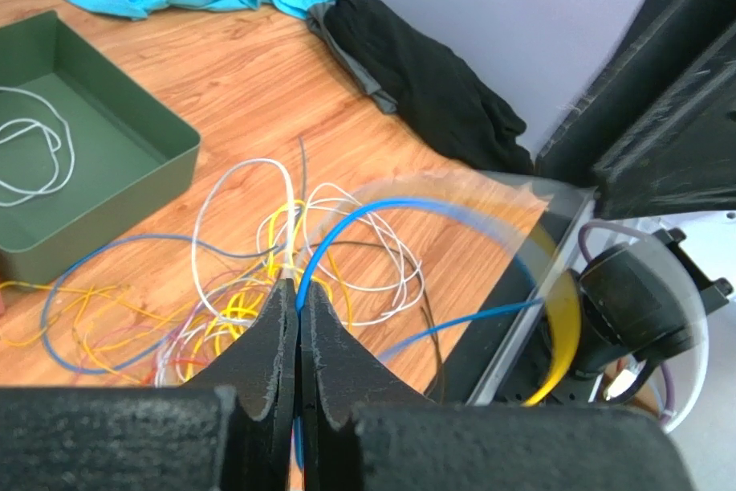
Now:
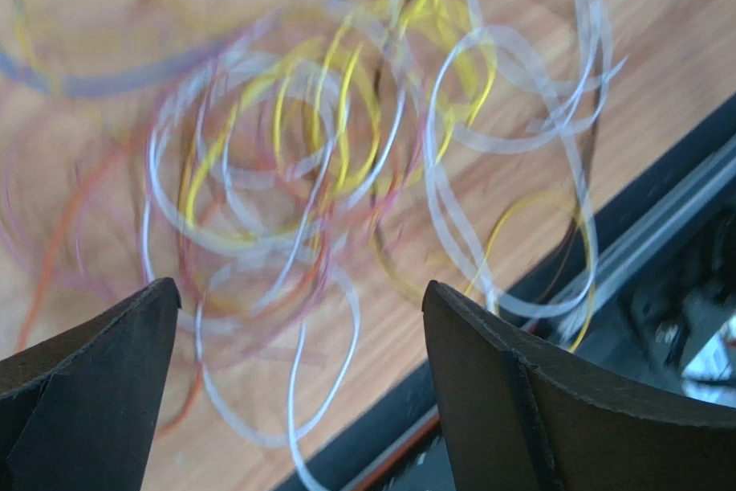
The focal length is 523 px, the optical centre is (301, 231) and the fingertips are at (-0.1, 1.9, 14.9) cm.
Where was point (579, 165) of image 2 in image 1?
[424, 322]
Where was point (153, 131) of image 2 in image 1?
[157, 371]
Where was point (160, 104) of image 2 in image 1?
[156, 361]
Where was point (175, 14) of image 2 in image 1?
[155, 319]
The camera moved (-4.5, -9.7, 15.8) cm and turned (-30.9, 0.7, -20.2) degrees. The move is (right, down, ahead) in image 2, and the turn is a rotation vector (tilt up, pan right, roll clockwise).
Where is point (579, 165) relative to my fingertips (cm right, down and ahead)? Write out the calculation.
Same point in image 1: (424, 322)
Lens distortion: small
With the camera's turn undone = (424, 322) rotated by (30.9, -0.7, 20.2) degrees = (432, 75)
Parallax in x = 432 - 579 = -147 px
Pixels from centre = 432 - 301 = 131 px
Depth = (focal length * move right - pixels from centre * move ahead) / parallax = (523 * (-4.5) - 131 * 15.8) / (-147) = (-2353.5 - 2069.8) / (-147) = -4423.3 / (-147) = 30.1 cm
Right of the camera = (x - centre x) * depth / focal length = (579 - 301) * 30.1 / 523 = 16.0 cm
Down from the camera = (y - centre y) * depth / focal length = (165 - 231) * 30.1 / 523 = -3.8 cm
Offset = (right, down, depth) - fingertips = (16.0, -3.8, 30.1) - (-0.1, 1.9, 14.9) = (16.1, -5.7, 15.2) cm
Between the fingers? no
